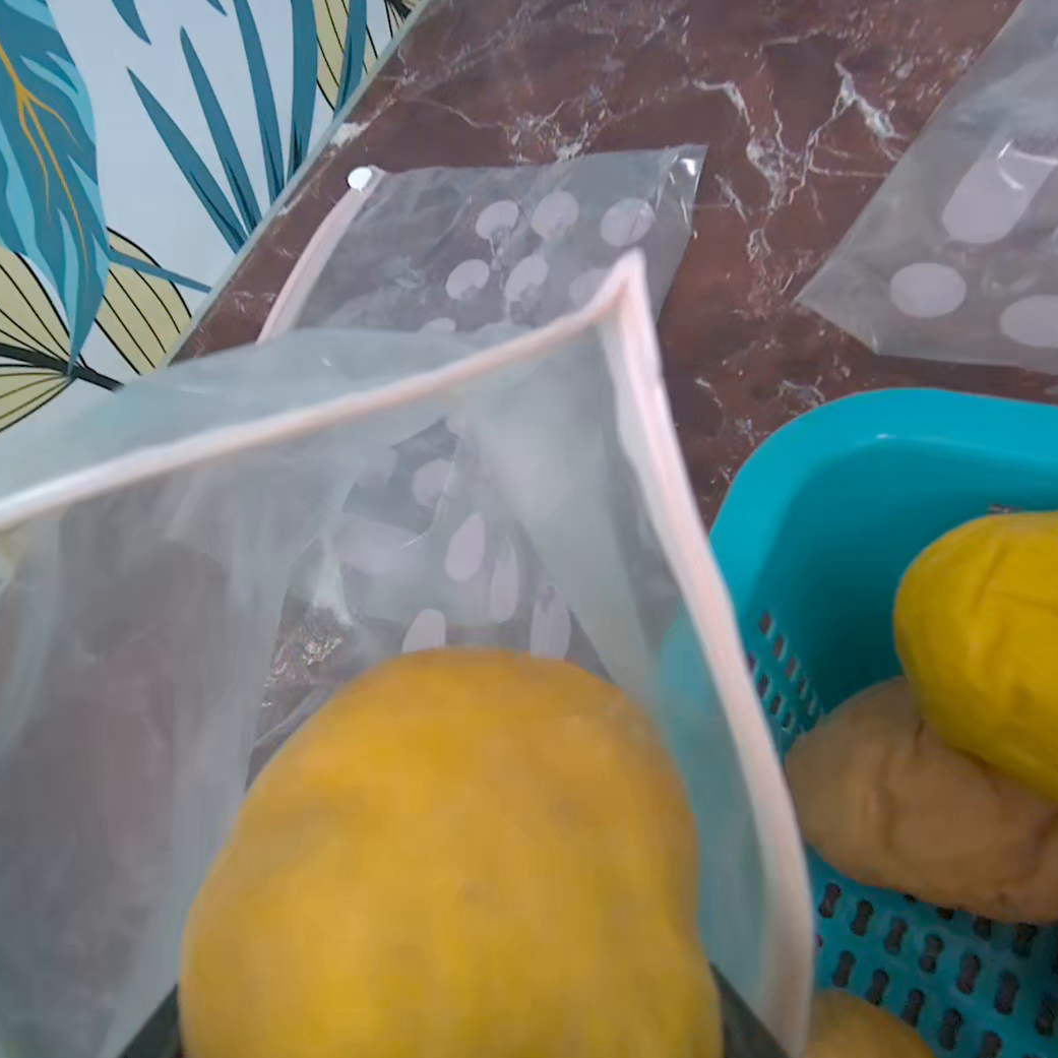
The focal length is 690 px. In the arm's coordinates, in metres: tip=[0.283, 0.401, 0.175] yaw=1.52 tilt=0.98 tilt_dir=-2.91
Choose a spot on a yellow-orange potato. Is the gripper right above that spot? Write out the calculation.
Yellow-orange potato: at (441, 898)
Going straight down, the gripper lands at: (453, 991)
Offset right in the image ~ 0.012 m
Offset up in the image ~ 0.009 m
Image right, in the arm's axes = (cos(yaw), sin(yaw)) = (cos(1.52), sin(1.52)) = (0.051, 0.999)
Image up, in the arm's axes = (-sin(yaw), cos(yaw)) = (-0.999, 0.051)
Move = offset right * image right + offset up * image up = 0.012 * (0.051, 0.999) + 0.009 * (-0.999, 0.051) = (-0.008, 0.012) m
Goal = tip + move = (0.283, 0.401) + (-0.008, 0.012) = (0.275, 0.413) m
Distance to move = sqrt((-0.008)**2 + 0.012**2) = 0.014 m
Lined up (within 0.02 m)? 0.014 < 0.02, so yes
